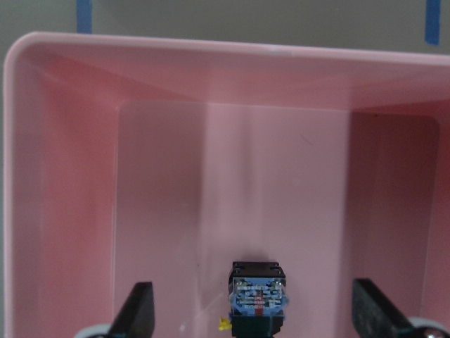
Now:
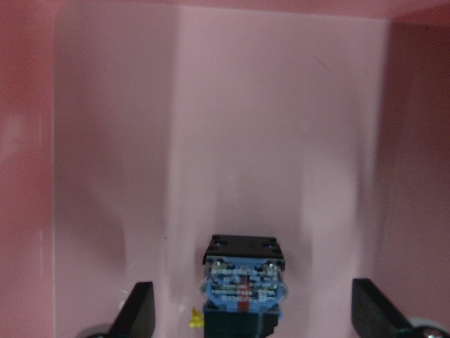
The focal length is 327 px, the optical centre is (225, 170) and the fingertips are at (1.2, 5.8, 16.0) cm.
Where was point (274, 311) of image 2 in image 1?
[280, 314]
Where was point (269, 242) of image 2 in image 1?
[274, 266]
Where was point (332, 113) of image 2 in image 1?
[314, 173]
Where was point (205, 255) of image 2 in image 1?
[231, 277]
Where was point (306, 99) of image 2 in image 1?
[295, 164]
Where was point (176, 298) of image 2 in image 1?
[207, 309]
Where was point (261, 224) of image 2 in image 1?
[268, 253]
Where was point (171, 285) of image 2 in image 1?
[203, 300]
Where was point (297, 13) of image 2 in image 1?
[287, 106]
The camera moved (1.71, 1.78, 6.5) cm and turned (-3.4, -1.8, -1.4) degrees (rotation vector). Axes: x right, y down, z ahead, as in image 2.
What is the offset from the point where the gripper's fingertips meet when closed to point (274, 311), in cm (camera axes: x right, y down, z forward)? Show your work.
In image 1: (280, 314)
Lens distortion: small
With the camera's turn undone = (280, 314) rotated by (3.4, 1.8, 1.4) degrees = (286, 294)
Shift in y = 294 - 311 = -17 px
Pixels from centre = 294 - 170 = 124 px
Depth = (focal length * move down - pixels from centre * move ahead) / shift = (327 * 1.78 - 124 * 6.5) / (-17) = (582.06 - 806) / (-17) = -223.94 / (-17) = 13.2 cm
Right of the camera = (x - centre x) * depth / focal length = (274 - 225) * 13.2 / 327 = 2.0 cm
Down from the camera = (y - centre y) * depth / focal length = (311 - 170) * 13.2 / 327 = 5.7 cm
From the fingertips = (right, down, depth) - fingertips = (2.0, 5.7, 13.2) - (1.2, 5.8, 16.0) = (0.8, -0.1, -2.8) cm
Would closing now pinch that exact spot? maybe
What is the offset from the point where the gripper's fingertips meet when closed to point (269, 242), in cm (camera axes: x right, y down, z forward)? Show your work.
In image 1: (274, 266)
Lens distortion: small
With the camera's turn undone = (274, 266) rotated by (3.4, 1.8, 1.4) degrees = (282, 247)
Shift in x = 282 - 269 = 13 px
Pixels from centre = 282 - 225 = 57 px
Depth = (focal length * move right - pixels from centre * move ahead) / shift = (327 * 1.71 - 57 * 6.5) / 13 = (559.17 - 370.5) / 13 = 188.67 / 13 = 14.5 cm
Right of the camera = (x - centre x) * depth / focal length = (269 - 225) * 14.5 / 327 = 2.0 cm
Down from the camera = (y - centre y) * depth / focal length = (242 - 170) * 14.5 / 327 = 3.2 cm
From the fingertips = (right, down, depth) - fingertips = (2.0, 3.2, 14.5) - (1.2, 5.8, 16.0) = (0.8, -2.6, -1.5) cm
Would closing now pinch that exact spot? no
